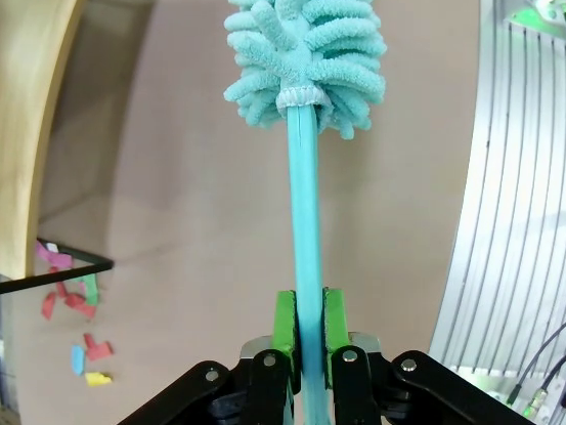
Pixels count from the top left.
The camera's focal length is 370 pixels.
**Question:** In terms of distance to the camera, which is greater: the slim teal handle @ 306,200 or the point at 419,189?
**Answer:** point at 419,189

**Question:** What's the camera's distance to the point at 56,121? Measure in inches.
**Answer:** 18.1

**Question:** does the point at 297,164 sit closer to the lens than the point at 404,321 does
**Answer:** yep

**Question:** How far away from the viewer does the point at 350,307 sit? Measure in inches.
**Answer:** 15.8

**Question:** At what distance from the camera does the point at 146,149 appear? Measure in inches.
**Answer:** 17.2

